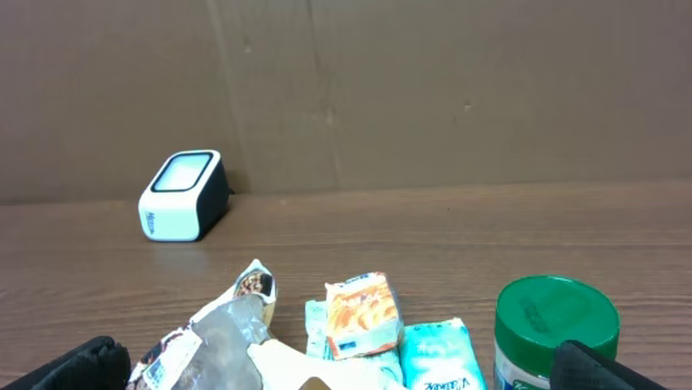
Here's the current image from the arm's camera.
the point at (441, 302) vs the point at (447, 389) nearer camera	The point at (447, 389)
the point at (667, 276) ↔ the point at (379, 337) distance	280 mm
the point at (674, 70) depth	498 mm
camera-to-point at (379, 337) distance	291 mm
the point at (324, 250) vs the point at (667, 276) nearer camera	The point at (667, 276)
